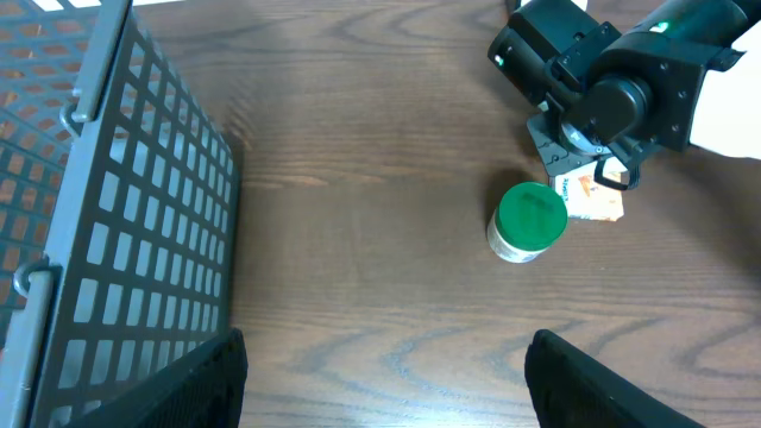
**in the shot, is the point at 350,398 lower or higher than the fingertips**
lower

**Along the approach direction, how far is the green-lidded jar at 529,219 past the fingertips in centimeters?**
25.8

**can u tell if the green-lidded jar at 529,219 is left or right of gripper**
right

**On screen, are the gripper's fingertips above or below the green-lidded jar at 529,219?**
below

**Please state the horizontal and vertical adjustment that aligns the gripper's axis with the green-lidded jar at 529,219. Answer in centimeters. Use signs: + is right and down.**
[14.0, 9.4]

